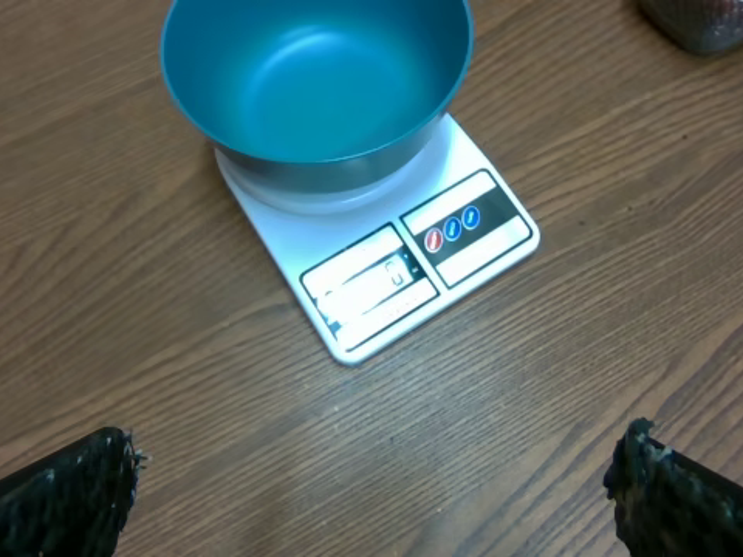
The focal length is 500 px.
end effector to the white scale near (x=386, y=248) axial - 21.7 centimetres.
L/R offset to the white scale near (x=386, y=248) - 0.4 centimetres to the right.
